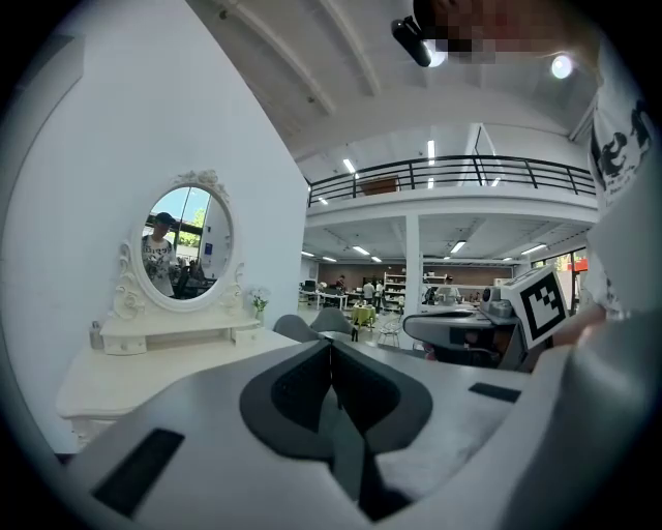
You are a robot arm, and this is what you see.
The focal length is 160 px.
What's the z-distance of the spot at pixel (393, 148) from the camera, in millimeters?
3784 mm
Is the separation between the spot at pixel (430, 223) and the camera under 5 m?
Yep
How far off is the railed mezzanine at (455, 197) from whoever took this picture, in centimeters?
219.9 cm
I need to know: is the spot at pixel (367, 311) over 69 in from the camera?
Yep
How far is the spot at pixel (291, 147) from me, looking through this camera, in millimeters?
4430 mm
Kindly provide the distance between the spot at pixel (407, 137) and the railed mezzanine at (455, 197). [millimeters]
2589 mm
